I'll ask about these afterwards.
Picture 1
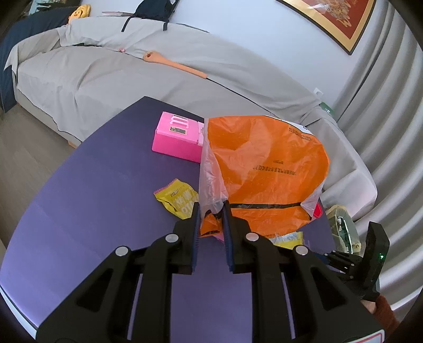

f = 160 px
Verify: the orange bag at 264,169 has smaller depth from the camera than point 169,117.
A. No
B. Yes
B. Yes
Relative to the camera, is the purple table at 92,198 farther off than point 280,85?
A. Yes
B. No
B. No
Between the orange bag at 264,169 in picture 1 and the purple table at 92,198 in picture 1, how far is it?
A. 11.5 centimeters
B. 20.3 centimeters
B. 20.3 centimeters
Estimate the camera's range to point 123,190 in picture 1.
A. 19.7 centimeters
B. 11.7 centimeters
A. 19.7 centimeters
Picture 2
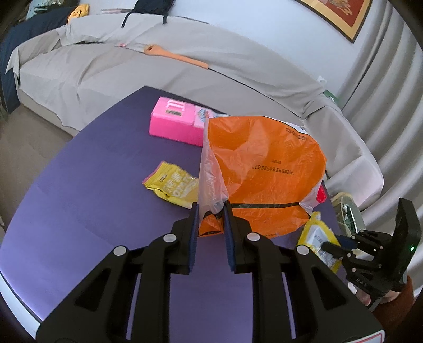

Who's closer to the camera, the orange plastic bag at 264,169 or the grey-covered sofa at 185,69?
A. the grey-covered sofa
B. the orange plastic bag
B. the orange plastic bag
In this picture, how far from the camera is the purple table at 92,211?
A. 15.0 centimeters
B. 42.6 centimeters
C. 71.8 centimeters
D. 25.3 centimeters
A. 15.0 centimeters
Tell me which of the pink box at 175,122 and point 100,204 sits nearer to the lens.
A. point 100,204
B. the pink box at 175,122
A. point 100,204
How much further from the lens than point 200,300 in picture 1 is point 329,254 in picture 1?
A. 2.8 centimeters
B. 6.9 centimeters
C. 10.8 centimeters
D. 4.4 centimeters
B. 6.9 centimeters
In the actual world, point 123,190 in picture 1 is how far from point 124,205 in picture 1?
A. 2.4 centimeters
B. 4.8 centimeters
A. 2.4 centimeters
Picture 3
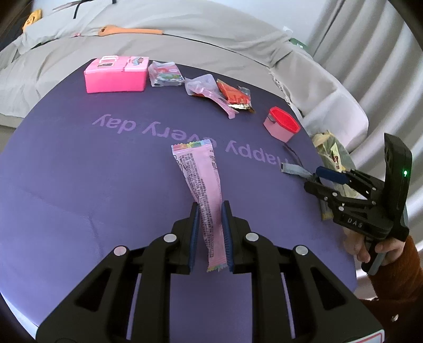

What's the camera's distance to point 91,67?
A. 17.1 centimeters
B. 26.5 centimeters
A. 17.1 centimeters
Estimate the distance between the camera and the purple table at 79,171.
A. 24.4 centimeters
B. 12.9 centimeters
B. 12.9 centimeters
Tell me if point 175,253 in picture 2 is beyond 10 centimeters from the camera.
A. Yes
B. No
B. No
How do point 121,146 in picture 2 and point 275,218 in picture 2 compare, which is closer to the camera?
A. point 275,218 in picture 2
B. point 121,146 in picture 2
A. point 275,218 in picture 2
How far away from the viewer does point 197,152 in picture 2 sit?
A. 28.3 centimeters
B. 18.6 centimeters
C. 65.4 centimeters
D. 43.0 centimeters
A. 28.3 centimeters
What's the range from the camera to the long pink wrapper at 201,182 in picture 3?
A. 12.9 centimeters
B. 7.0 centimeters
A. 12.9 centimeters
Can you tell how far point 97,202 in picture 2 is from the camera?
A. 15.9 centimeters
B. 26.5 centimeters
A. 15.9 centimeters
